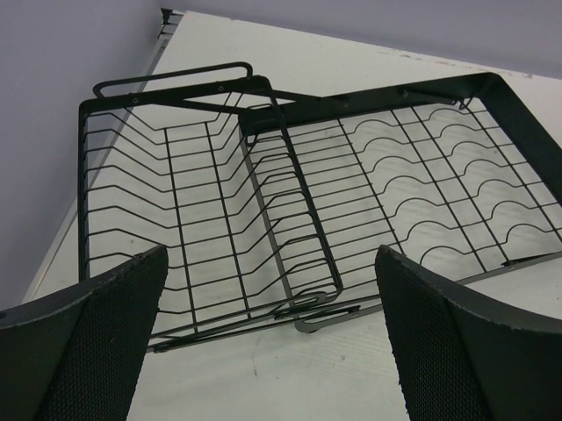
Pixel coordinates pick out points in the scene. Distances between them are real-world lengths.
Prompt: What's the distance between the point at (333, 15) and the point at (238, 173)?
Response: Close to 36.5 centimetres.

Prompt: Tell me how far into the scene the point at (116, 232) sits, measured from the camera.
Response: 42.3 centimetres.

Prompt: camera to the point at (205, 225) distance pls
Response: About 43.5 centimetres from the camera.

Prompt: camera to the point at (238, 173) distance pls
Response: It's roughly 47.4 centimetres from the lens.

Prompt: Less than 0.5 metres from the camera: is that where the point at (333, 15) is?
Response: no

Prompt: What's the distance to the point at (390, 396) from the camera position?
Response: The point at (390, 396) sits about 36.0 centimetres away.

